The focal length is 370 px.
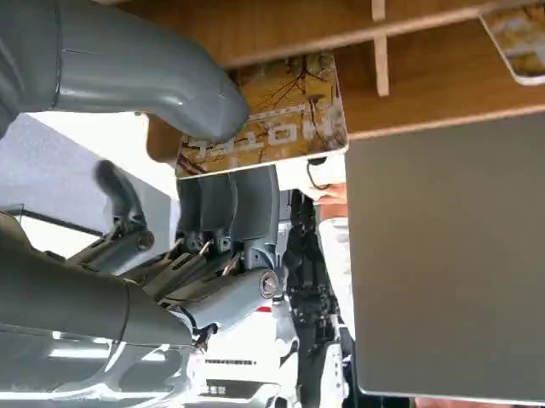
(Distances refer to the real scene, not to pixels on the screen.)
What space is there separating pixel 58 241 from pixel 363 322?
367.3cm

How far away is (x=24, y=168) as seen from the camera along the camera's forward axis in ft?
7.57

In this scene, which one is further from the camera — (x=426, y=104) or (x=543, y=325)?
(x=543, y=325)

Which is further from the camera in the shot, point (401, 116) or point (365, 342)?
point (365, 342)

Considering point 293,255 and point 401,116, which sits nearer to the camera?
point 401,116

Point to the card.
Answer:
(266,115)

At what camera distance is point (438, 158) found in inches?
11.39

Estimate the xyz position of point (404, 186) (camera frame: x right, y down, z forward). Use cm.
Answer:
(9.9, -1.3, 28.5)

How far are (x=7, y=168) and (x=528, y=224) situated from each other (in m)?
2.81

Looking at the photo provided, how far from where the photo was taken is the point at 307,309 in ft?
6.52

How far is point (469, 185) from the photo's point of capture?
0.895 ft

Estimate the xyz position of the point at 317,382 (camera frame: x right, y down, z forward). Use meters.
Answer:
(0.221, 0.896, 1.856)

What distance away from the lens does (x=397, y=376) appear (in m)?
0.23

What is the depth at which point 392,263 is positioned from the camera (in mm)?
259

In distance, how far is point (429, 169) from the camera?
28.7 centimetres

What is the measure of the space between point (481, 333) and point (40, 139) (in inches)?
93.96

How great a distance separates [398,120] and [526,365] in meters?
0.17

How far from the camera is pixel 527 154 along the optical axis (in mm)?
273
